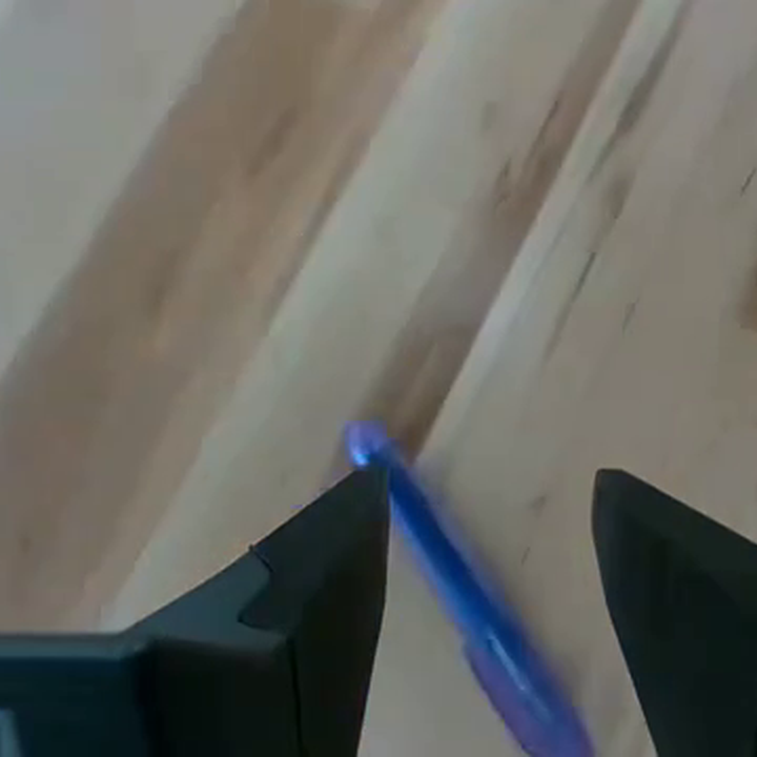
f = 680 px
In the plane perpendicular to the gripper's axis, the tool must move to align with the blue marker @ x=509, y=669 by 0.5cm to the right and 5.5cm down.
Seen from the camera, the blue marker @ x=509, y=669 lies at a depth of 15.0cm.
